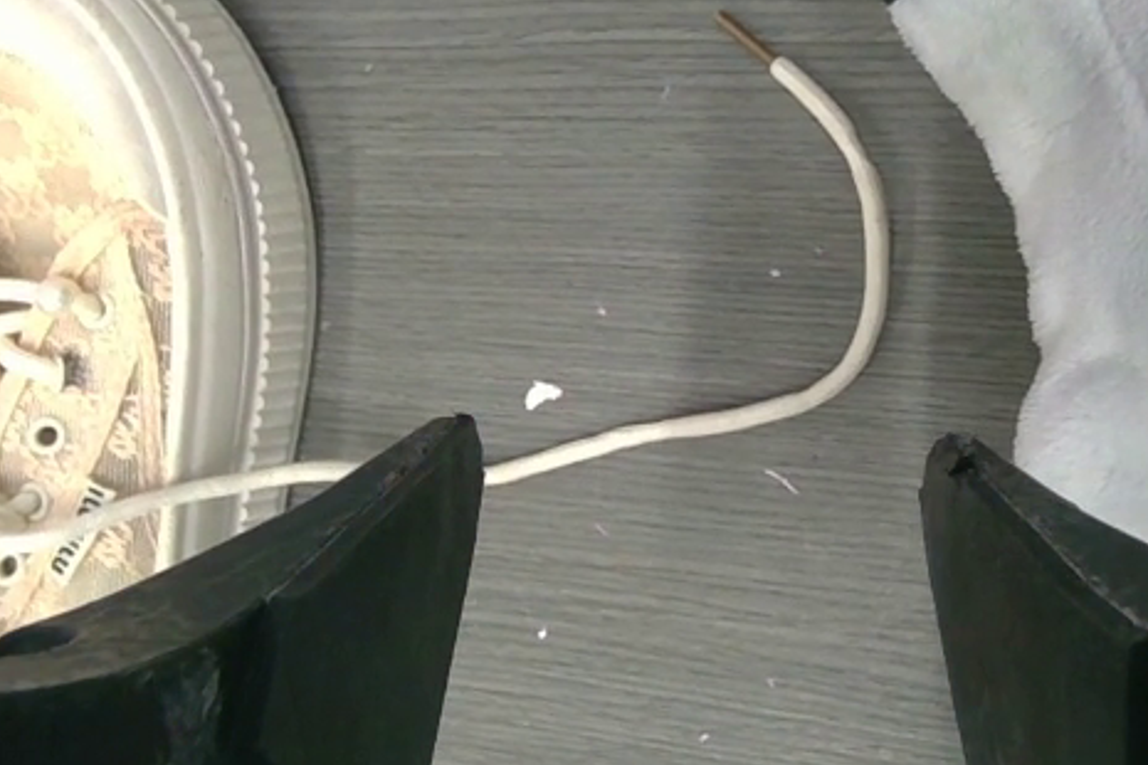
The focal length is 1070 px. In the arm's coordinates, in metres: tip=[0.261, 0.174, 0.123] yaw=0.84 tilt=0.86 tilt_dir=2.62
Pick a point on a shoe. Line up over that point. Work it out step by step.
Shoe: pixel (95, 309)
Going straight down, the gripper lands at: (809, 380)
Gap right in the picture ≈ -0.157 m
Gap up in the picture ≈ 0.018 m
Picture right, in the arm's axes = (cos(yaw), sin(yaw)) = (cos(0.84), sin(0.84)) = (0.667, 0.745)
Picture up, in the arm's axes = (-sin(yaw), cos(yaw)) = (-0.745, 0.667)
Move = gap right × picture right + gap up × picture up = -0.157 × (0.667, 0.745) + 0.018 × (-0.745, 0.667) = (-0.118, -0.105) m
Goal = tip + move = (0.261, 0.174) + (-0.118, -0.105) = (0.143, 0.069) m
Length of the move = √((-0.118)² + (-0.105)²) = 0.158 m
Lined up to begin with (within 0.02 m)? 0.158 ≥ 0.02, so no
